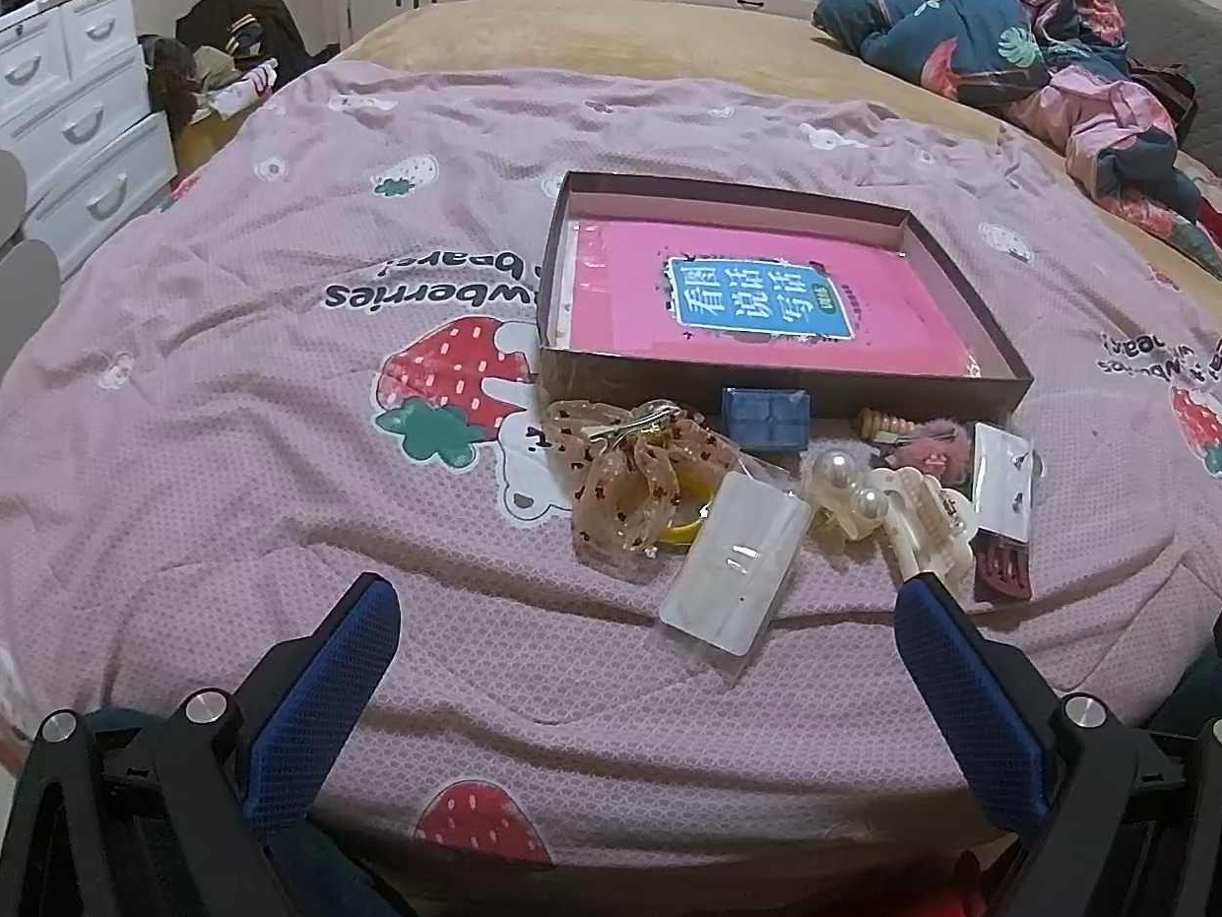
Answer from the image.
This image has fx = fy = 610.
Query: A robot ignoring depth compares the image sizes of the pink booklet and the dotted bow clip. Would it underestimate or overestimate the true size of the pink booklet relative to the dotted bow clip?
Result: Underestimate
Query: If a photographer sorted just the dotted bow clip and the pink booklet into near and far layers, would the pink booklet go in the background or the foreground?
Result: The background
